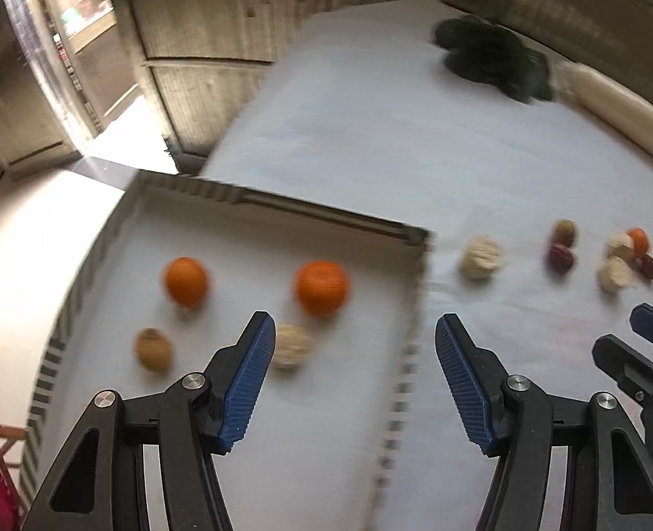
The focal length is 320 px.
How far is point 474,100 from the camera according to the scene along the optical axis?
0.30 m

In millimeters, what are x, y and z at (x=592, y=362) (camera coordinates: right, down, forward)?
(200, 80, 176)

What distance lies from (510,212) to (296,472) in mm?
248

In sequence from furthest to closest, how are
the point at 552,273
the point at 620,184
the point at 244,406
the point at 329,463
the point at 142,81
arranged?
the point at 142,81
the point at 620,184
the point at 552,273
the point at 329,463
the point at 244,406

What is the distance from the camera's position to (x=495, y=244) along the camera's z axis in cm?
20.5

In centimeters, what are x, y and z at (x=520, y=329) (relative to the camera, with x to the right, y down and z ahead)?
(13.3, 4.7, 19.2)

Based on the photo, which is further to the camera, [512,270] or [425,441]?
[512,270]

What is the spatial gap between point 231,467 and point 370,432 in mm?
86

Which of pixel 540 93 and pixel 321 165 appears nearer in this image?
pixel 321 165

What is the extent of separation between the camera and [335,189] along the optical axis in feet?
0.80

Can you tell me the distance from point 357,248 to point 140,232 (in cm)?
17.1

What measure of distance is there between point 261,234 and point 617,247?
0.30 metres

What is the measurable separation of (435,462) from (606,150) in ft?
1.33

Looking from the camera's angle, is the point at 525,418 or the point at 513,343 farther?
the point at 513,343

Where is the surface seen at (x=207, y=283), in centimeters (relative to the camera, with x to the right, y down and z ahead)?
(-7.4, 1.2, 19.3)

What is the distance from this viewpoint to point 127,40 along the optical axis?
26.44 inches

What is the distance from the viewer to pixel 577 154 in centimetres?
26.6

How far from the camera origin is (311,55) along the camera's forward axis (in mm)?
336

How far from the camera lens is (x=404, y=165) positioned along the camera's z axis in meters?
0.25

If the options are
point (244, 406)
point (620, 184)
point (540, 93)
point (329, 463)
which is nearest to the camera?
point (244, 406)

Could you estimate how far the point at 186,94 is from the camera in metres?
0.85

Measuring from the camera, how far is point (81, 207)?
1205 mm

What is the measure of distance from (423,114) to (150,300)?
0.956 feet
